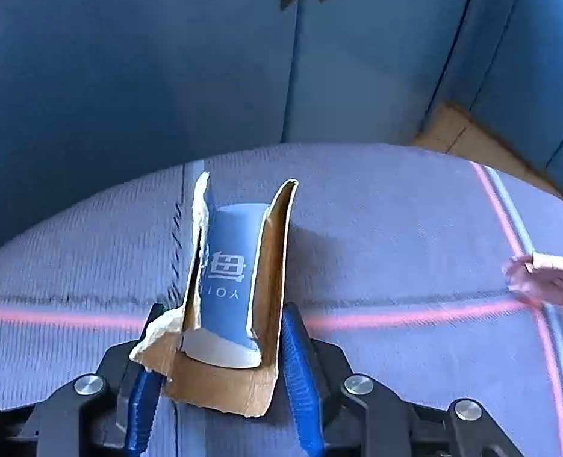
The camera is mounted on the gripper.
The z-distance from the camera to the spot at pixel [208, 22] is 263 mm.
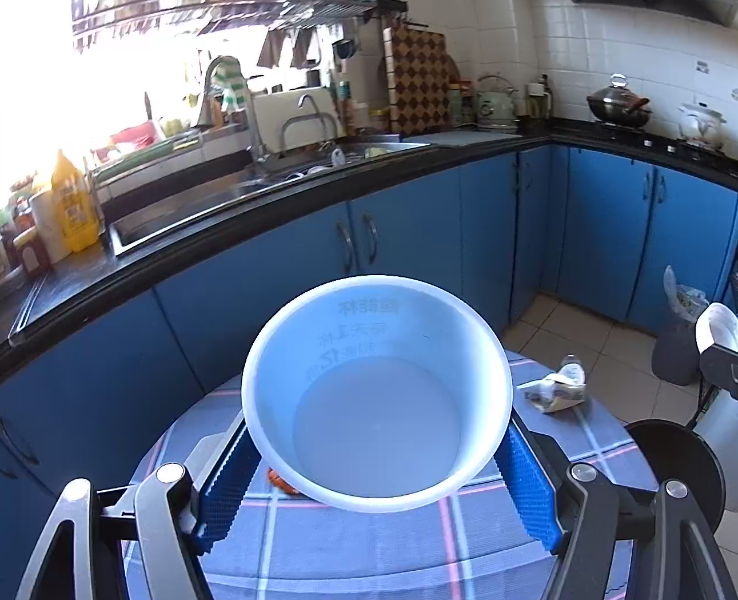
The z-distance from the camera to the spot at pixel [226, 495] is 76 mm.
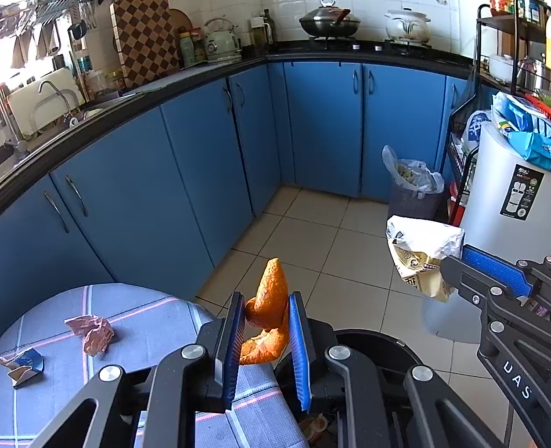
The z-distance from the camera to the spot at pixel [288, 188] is 1606 mm.
